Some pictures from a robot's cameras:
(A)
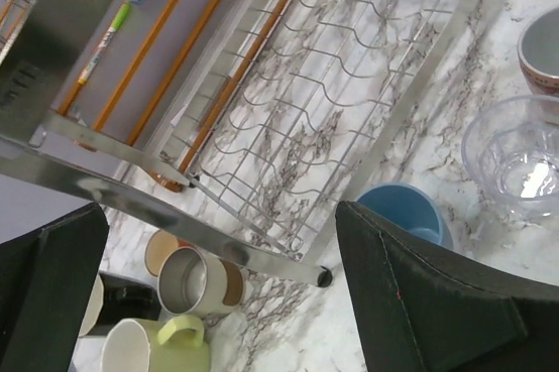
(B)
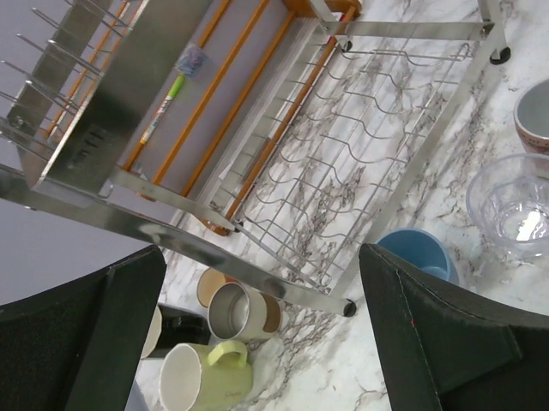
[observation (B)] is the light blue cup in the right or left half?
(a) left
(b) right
b
